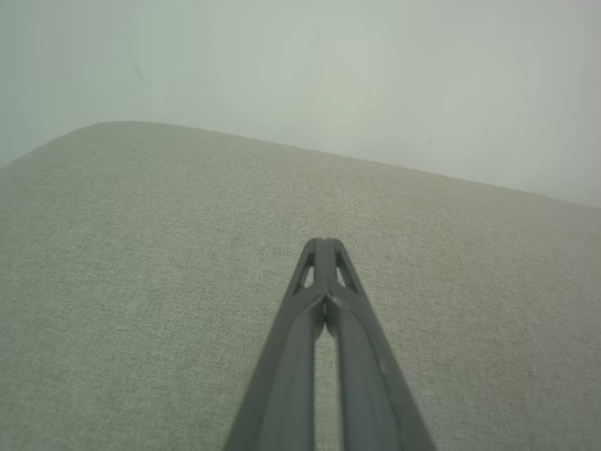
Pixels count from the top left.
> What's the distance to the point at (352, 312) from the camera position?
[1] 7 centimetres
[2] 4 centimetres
1
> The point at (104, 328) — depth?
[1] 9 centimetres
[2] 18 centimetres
2
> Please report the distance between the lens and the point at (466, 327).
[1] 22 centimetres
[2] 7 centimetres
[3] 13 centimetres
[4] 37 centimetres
1
